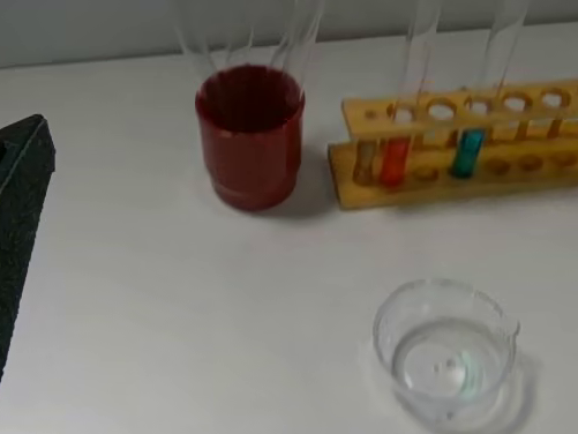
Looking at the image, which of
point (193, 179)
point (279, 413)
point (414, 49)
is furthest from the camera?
point (414, 49)

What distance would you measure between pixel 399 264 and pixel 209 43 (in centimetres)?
31.5

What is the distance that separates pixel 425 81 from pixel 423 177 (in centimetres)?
11.8

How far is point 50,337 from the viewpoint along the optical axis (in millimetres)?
524

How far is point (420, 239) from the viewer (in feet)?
1.854

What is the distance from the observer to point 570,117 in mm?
547

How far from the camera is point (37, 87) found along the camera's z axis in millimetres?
687

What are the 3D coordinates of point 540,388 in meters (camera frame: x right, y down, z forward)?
(0.163, 0.110, 0.493)

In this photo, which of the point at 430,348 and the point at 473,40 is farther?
the point at 473,40

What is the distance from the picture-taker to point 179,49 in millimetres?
725

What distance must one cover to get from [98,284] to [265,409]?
157 mm

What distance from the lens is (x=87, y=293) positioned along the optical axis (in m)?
0.546

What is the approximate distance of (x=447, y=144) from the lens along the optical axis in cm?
60.6

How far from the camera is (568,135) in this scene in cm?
61.5

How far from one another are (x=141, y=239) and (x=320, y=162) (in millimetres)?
159

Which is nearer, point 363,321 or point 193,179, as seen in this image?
point 363,321

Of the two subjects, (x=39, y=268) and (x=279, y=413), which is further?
(x=39, y=268)

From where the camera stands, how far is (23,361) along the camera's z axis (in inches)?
20.19

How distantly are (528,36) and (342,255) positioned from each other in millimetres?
329

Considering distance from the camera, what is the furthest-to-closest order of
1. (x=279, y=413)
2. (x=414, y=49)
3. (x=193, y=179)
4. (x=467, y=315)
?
(x=414, y=49), (x=193, y=179), (x=467, y=315), (x=279, y=413)

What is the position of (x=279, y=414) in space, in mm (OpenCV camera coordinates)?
(-6, 126, 487)

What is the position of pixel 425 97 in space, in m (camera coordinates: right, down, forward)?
(0.098, -0.087, 0.535)

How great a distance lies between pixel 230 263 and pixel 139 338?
0.085 metres
